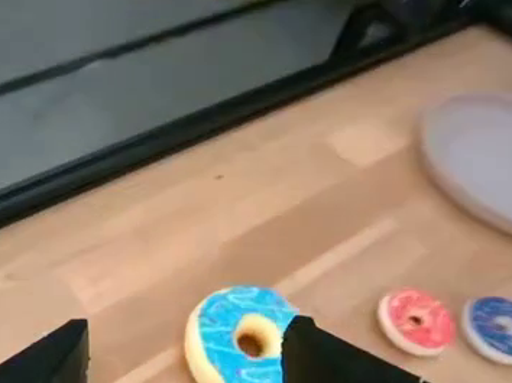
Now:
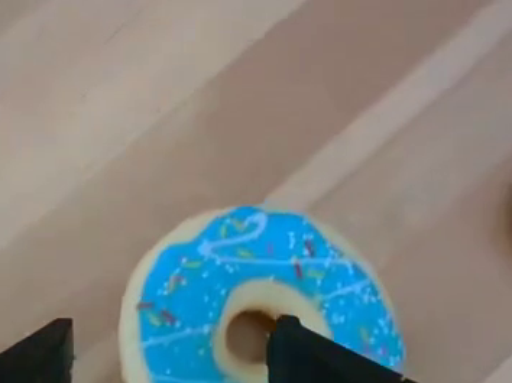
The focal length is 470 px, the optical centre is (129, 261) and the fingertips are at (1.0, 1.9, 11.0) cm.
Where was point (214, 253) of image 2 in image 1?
[235, 299]
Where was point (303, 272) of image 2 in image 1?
[275, 313]
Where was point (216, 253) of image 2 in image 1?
[235, 299]
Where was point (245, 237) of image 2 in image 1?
[248, 295]
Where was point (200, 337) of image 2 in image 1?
[227, 331]
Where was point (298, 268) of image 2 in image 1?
[273, 310]
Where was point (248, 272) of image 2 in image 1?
[250, 308]
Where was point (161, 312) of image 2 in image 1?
[209, 318]
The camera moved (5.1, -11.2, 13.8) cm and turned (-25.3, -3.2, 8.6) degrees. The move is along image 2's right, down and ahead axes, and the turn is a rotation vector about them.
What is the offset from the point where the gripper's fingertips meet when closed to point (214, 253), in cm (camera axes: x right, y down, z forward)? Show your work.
Same point in image 1: (235, 299)
Lens distortion: small
Without the rotation = (235, 299) rotated by (25.3, 3.2, -8.6) degrees = (260, 63)
Disparity in y = 63 - 253 = -190 px
Pixels from centre = 63 - 261 = -198 px
Depth = (focal length * move down - pixels from centre * move ahead) / disparity = (470 * (-11.2) - (-198) * 13.8) / (-190) = (-5264 - (-2732.4)) / (-190) = -2531.6 / (-190) = 13.3 cm
Right of the camera = (x - centre x) * depth / focal length = (214 - 129) * 13.3 / 470 = 2.4 cm
Down from the camera = (y - centre y) * depth / focal length = (253 - 261) * 13.3 / 470 = -0.2 cm
From the fingertips = (right, down, depth) - fingertips = (2.4, -0.2, 13.3) - (1.0, 1.9, 11.0) = (1.4, -2.1, 2.3) cm
Would the fingertips close on that exact spot? no
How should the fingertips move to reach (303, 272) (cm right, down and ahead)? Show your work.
Same point in image 1: (275, 313)
Lens distortion: small
Without the rotation = (275, 313) rotated by (25.3, 3.2, -8.6) degrees = (305, 71)
Disparity in y = 71 - 272 = -201 px
Pixels from centre = 71 - 261 = -190 px
Depth = (focal length * move down - pixels from centre * move ahead) / disparity = (470 * (-11.2) - (-190) * 13.8) / (-201) = (-5264 - (-2622)) / (-201) = -2642 / (-201) = 13.1 cm
Right of the camera = (x - centre x) * depth / focal length = (303 - 129) * 13.1 / 470 = 4.8 cm
Down from the camera = (y - centre y) * depth / focal length = (272 - 261) * 13.1 / 470 = 0.3 cm
From the fingertips = (right, down, depth) - fingertips = (4.8, 0.3, 13.1) - (1.0, 1.9, 11.0) = (3.8, -1.6, 2.1) cm
Would the fingertips close on that exact spot? no
